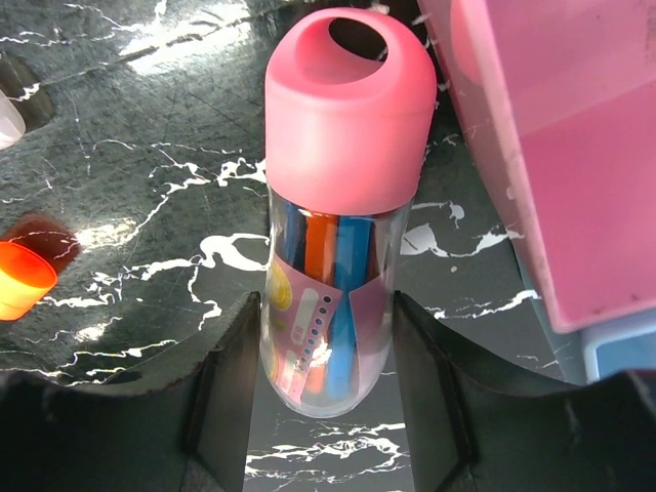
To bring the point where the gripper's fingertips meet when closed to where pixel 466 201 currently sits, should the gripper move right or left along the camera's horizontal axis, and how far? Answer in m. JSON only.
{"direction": "right", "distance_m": 0.050}

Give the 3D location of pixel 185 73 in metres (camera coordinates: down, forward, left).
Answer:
(-0.053, 0.119, 0.044)

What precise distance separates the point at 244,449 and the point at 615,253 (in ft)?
0.327

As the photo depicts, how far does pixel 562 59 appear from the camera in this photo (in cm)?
10.9

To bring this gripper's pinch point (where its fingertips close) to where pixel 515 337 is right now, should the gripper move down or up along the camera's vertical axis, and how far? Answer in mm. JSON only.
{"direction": "down", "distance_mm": 23}

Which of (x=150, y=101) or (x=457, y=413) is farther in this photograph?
(x=150, y=101)

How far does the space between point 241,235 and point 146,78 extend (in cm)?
6.3

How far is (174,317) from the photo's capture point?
190 millimetres

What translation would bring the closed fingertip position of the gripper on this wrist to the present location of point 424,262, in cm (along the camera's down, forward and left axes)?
(-1.4, 1.5, -4.0)

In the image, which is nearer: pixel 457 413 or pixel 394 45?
pixel 457 413

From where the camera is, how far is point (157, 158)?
13.7 cm

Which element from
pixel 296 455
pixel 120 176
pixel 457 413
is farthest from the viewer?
pixel 296 455

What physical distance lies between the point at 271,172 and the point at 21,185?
0.348 feet

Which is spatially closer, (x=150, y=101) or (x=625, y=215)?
(x=625, y=215)

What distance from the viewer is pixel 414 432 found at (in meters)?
0.101

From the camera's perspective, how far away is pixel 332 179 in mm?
95

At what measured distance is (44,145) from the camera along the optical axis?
0.445 ft

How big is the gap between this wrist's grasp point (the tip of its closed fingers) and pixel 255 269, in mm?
38

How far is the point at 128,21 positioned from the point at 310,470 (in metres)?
0.299

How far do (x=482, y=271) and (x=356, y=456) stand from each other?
18.4 cm

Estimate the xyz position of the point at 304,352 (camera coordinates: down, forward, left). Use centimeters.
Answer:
(3.2, 12.5, 0.8)

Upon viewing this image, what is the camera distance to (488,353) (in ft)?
0.294

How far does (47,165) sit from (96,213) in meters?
0.023

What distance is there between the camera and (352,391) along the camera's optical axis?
0.135m

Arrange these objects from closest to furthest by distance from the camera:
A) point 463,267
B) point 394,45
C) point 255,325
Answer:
point 394,45
point 255,325
point 463,267

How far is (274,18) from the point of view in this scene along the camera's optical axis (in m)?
0.109

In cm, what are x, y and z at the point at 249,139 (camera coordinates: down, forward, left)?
(-3.6, 13.2, 2.7)
